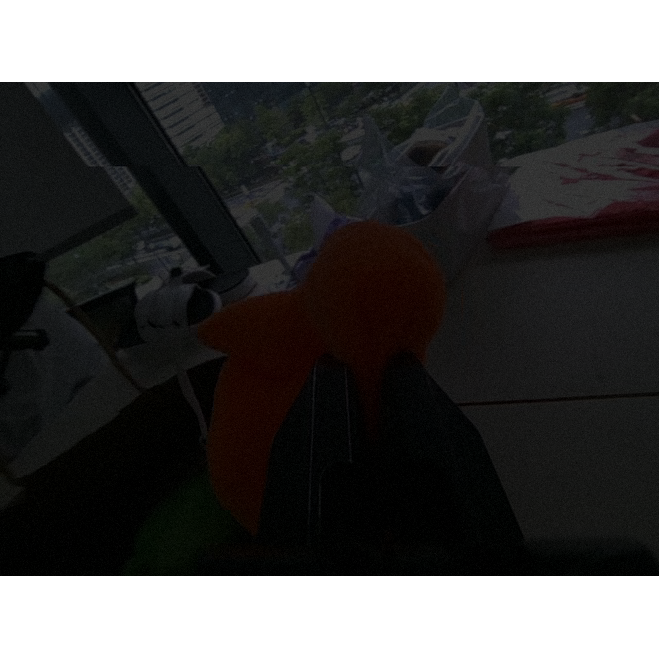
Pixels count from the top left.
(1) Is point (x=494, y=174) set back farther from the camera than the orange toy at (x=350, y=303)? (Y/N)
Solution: Y
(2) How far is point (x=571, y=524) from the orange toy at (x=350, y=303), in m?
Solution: 0.211 m
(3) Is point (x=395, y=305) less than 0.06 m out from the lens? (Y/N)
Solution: N
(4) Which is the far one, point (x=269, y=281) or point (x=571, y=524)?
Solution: Point (x=269, y=281)
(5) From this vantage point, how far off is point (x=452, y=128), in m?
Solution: 0.500 m
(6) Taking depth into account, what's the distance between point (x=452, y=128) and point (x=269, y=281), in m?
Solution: 0.348 m
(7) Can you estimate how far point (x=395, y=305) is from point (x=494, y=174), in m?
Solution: 0.504 m
